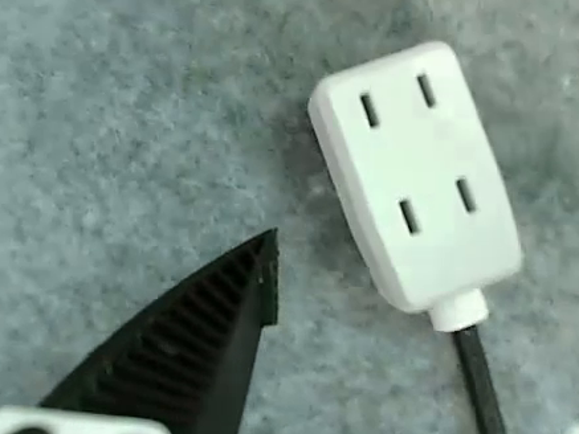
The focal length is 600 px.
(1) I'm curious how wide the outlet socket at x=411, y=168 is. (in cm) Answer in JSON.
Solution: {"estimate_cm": 2.9}
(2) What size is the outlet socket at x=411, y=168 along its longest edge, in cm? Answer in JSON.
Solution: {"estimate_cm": 5.2}
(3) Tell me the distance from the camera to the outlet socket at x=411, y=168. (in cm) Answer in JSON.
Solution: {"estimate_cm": 10.5}
